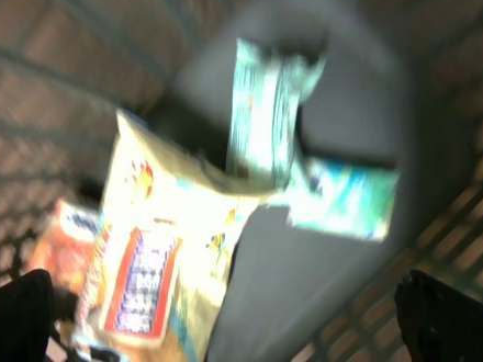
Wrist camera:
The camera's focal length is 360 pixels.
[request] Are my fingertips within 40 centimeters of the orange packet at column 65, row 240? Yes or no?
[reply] Yes.
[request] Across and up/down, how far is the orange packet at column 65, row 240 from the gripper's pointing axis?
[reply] Left: 13.3 centimeters, then down: 12.0 centimeters.
